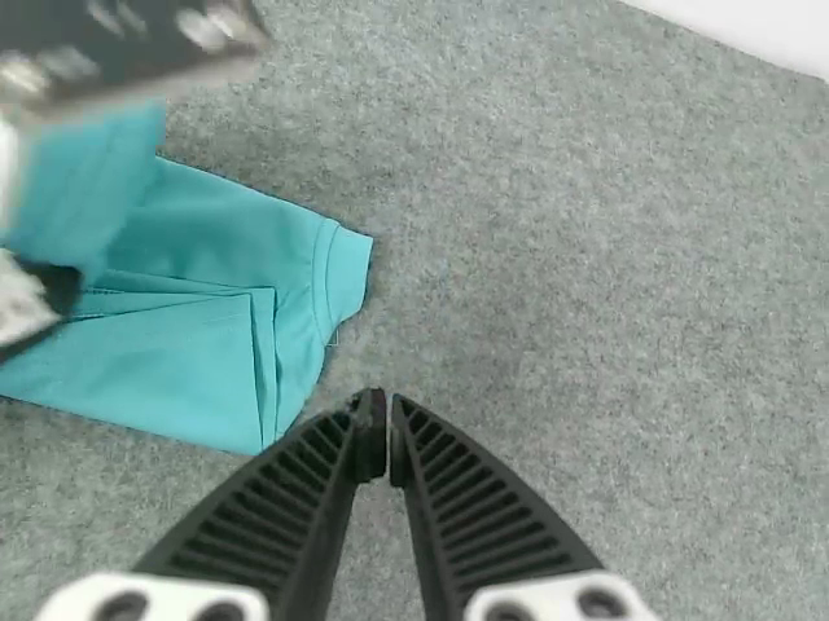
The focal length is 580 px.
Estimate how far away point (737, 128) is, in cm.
46.1
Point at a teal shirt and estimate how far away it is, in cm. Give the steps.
Location: (196, 324)
Edges: (147, 431), (213, 174)
Span in pixels = sqrt((213 - 147)^2 + (431 - 174)^2) = 265 px
Physical span ≈ 13.5 cm
Distance from the camera = focal length * physical span / span in pixels = 580 * 13.5 / 265 = 29.5 cm
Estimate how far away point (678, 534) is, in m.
0.36
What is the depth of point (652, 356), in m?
0.39
